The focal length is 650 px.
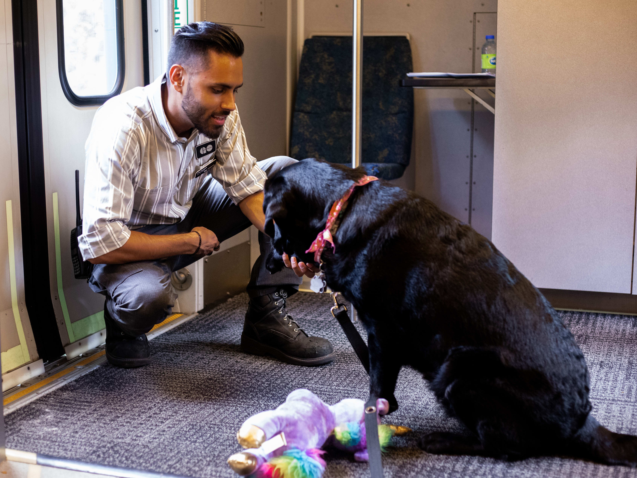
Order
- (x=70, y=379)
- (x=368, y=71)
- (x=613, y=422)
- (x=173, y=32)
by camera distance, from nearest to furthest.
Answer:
1. (x=613, y=422)
2. (x=70, y=379)
3. (x=173, y=32)
4. (x=368, y=71)

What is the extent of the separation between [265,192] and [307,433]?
616mm

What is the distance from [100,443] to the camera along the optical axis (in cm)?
169

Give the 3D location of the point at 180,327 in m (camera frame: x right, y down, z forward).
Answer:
(-0.57, 0.36, 2.68)

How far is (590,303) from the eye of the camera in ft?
9.61

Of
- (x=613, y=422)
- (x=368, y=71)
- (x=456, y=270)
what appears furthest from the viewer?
(x=368, y=71)

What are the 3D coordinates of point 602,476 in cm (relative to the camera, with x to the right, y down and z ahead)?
(65, 54, 148)

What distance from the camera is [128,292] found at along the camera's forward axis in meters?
2.08

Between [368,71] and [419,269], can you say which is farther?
[368,71]

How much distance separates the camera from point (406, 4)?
366 cm

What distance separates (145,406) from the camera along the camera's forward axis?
1920 mm

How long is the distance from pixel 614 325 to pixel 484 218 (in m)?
1.14

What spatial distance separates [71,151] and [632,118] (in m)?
2.24

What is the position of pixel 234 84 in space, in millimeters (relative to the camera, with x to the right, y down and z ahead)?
(-266, -492, 2054)

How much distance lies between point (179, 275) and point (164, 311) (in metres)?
0.70

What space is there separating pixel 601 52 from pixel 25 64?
2.21 meters

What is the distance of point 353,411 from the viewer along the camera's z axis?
5.42 feet

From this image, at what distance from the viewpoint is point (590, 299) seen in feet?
9.59

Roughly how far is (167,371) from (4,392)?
498mm

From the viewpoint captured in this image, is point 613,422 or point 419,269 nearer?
point 419,269

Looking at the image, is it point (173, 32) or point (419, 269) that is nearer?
point (419, 269)

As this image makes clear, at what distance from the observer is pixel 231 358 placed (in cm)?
233

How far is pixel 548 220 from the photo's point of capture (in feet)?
9.32
